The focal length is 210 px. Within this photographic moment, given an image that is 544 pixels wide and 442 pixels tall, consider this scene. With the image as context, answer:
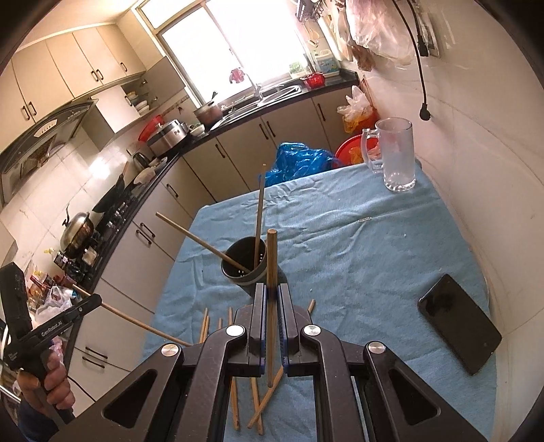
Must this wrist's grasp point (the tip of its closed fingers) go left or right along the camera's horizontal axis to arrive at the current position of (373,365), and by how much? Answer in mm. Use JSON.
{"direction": "right", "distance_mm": 36}

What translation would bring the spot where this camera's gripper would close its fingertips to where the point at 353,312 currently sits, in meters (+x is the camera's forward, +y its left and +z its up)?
(0.158, -0.131, -0.084)

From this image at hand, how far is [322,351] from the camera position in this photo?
0.07m

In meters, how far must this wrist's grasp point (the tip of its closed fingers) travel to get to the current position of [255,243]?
0.21

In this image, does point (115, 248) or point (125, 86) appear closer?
point (115, 248)

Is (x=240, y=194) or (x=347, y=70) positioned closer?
(x=347, y=70)

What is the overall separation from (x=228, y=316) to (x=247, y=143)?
1325 mm

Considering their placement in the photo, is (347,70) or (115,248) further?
(347,70)

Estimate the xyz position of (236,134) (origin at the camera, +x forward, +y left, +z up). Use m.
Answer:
(1.361, 0.225, 0.722)

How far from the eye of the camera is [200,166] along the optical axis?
159.7 centimetres

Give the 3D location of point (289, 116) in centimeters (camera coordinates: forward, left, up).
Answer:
(122.4, -14.1, 79.1)

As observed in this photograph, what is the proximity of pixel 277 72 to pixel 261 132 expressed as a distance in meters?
0.74

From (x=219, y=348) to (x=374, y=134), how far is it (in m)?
0.45

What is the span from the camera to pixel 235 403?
0.817 feet

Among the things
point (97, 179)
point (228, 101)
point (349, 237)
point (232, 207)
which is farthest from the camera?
point (228, 101)

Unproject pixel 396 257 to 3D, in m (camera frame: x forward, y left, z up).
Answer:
(0.309, -0.221, -0.039)

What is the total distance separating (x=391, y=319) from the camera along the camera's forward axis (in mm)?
252

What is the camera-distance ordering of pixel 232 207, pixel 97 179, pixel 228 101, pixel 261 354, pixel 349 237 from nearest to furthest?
pixel 261 354 → pixel 349 237 → pixel 232 207 → pixel 97 179 → pixel 228 101

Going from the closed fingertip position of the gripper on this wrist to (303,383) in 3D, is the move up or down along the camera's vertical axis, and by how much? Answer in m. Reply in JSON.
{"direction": "down", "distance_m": 0.179}

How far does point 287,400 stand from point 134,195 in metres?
1.50

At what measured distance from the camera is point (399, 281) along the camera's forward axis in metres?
0.28

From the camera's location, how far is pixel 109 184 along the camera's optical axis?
133.3 cm

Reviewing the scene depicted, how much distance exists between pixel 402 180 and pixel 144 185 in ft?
4.88

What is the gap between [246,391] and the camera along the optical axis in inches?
10.37

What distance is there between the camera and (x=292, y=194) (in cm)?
54.6

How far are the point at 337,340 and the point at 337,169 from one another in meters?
0.54

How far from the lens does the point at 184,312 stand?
1.405 ft
